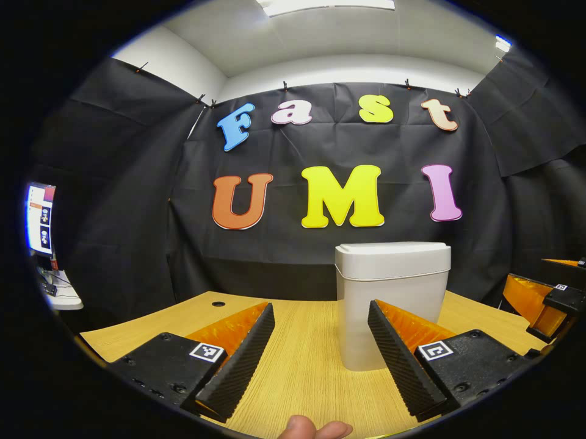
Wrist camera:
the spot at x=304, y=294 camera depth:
703 mm.
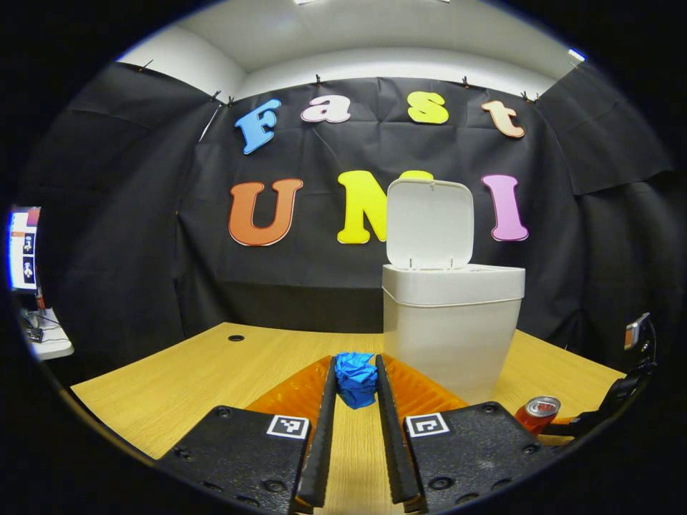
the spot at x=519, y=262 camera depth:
658 mm.
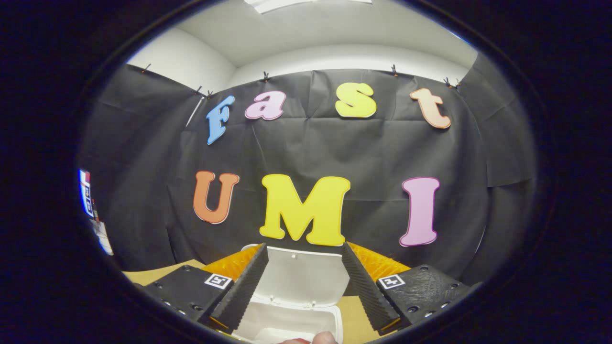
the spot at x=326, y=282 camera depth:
203 mm.
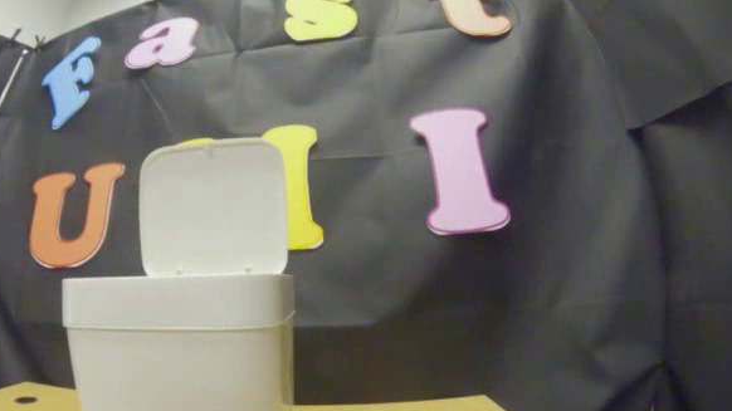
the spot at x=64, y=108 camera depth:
947 mm.
